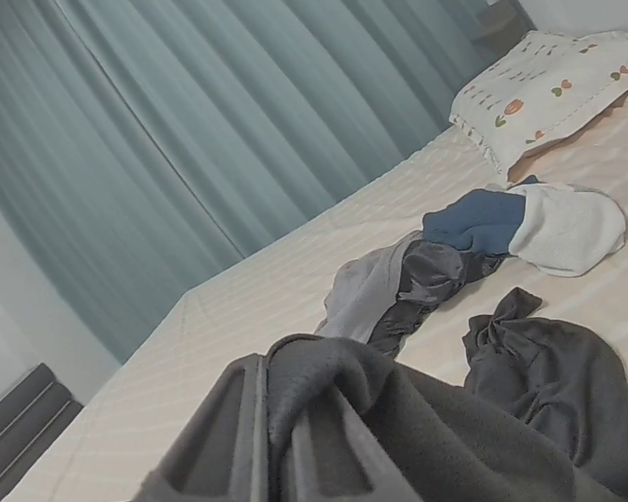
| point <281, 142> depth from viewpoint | 1.66 metres |
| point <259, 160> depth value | 1.72 metres |
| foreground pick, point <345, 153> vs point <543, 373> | point <543, 373> |
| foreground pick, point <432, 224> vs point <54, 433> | point <432, 224> |
